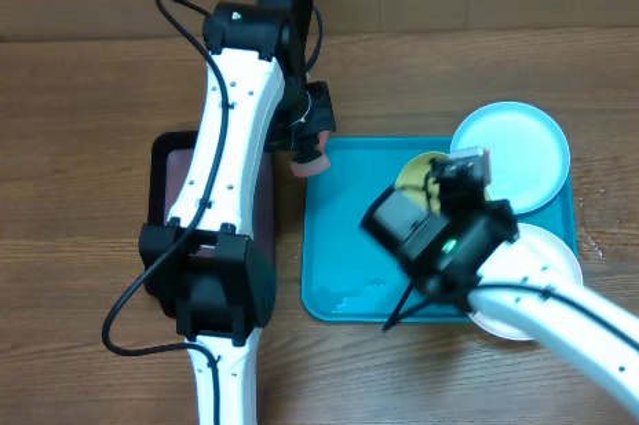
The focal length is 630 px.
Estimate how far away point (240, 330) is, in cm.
58.0
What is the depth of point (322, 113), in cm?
76.5
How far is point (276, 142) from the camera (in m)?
0.762
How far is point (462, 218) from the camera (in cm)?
55.0
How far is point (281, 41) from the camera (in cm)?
59.4
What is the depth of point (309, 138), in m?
0.779
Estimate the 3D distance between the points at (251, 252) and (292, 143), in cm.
27.3
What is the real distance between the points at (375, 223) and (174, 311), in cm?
20.4
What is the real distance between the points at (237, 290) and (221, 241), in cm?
5.0
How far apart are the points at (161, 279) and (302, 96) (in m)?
0.275
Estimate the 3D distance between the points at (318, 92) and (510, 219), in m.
0.290
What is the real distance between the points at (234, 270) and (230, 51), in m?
0.209
